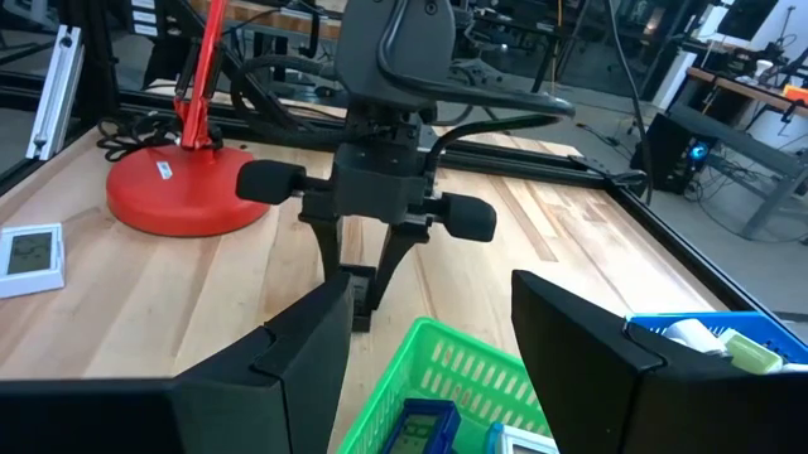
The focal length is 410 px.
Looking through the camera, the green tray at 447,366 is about 26.5 cm away.
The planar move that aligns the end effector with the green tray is 1.8 cm right and 12.4 cm down.
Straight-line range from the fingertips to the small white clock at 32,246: 34.0 cm.
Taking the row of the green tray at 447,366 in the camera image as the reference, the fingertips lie above it.
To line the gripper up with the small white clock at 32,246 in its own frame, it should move 28.2 cm left and 6.6 cm down.
